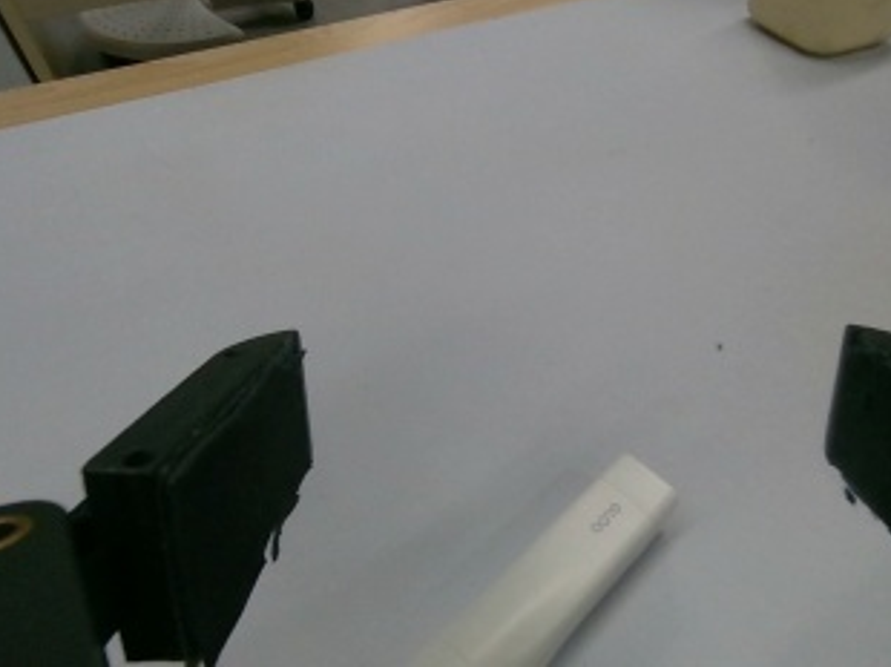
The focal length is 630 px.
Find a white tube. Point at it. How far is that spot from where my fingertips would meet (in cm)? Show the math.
Where the fingertips would meet: pixel (554, 363), depth ≈ 11.4 cm
White tube: pixel (510, 631), depth ≈ 14.7 cm
Ahead = object depth - fingertip depth = 14.7 - 11.4 = 3.3 cm
Right of the fingertips ≈ -0.7 cm
Down from the fingertips ≈ 6.5 cm
Total distance = sqrt(ahead^2 + right^2 + down^2) = sqrt(3.3^2 + (-0.7)^2 + 6.5^2) = 7.3 cm
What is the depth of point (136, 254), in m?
0.261
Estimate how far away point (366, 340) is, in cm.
23.1
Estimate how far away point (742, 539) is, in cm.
18.1
